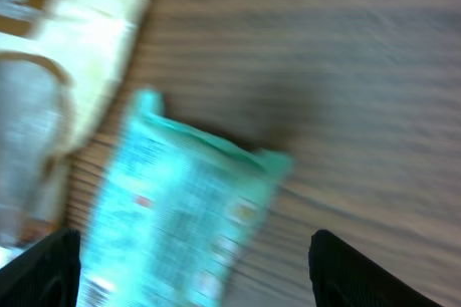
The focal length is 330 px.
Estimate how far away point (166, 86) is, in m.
0.18
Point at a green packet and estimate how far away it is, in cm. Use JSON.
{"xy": [189, 188], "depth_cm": 14.3}
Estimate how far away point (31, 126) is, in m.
0.16
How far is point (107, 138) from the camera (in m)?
0.18
